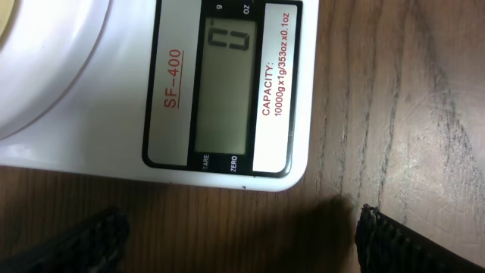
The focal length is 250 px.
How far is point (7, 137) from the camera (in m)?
0.096
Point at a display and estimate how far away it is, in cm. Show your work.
Position in the image: (229, 36)
Edges: (220, 153), (231, 20)
Apparent size = sqrt((231 - 220)**2 + (153 - 20)**2) = 133 px
Real size ~ 5.1 cm
Distance = focal length * real size / apparent size = 250 * 5.1 / 133 = 9.6 cm
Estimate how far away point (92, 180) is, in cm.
11.9
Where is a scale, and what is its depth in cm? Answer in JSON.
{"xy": [157, 89], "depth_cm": 9.4}
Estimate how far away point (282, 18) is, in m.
0.095
